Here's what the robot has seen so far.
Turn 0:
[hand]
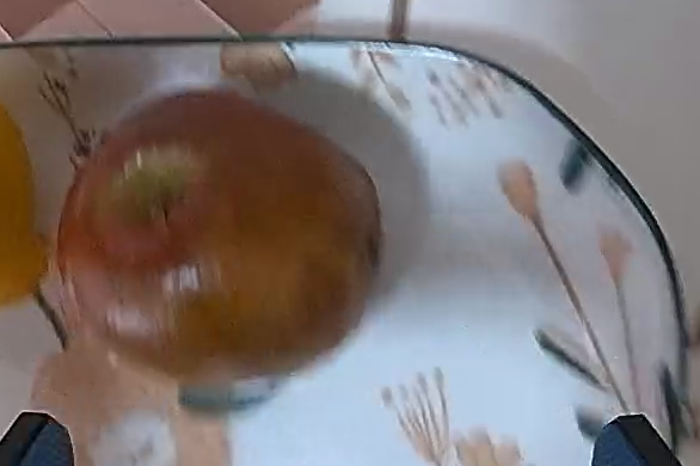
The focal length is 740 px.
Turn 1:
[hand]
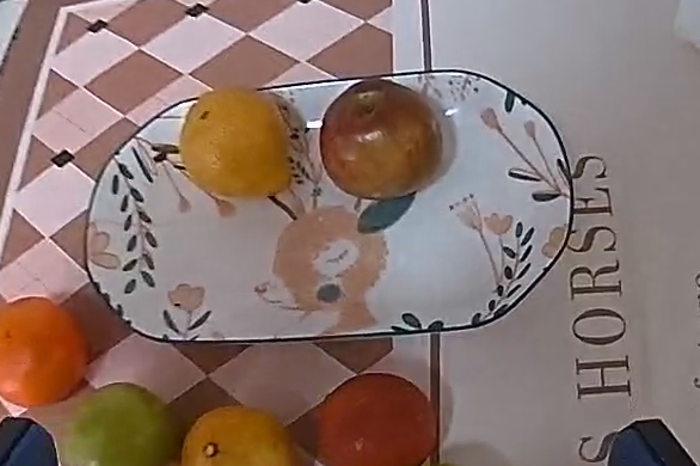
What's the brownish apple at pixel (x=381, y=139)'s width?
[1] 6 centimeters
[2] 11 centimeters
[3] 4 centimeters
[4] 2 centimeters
1
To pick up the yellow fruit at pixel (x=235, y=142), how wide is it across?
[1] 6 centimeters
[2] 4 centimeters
1
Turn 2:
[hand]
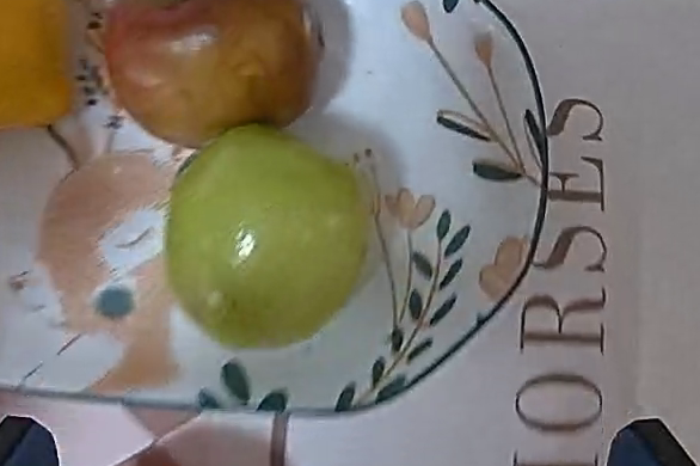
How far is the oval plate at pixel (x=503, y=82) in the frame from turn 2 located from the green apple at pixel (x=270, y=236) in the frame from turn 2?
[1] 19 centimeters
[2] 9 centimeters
2
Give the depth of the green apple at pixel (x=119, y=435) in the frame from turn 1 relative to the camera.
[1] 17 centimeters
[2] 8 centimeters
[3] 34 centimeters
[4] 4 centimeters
3
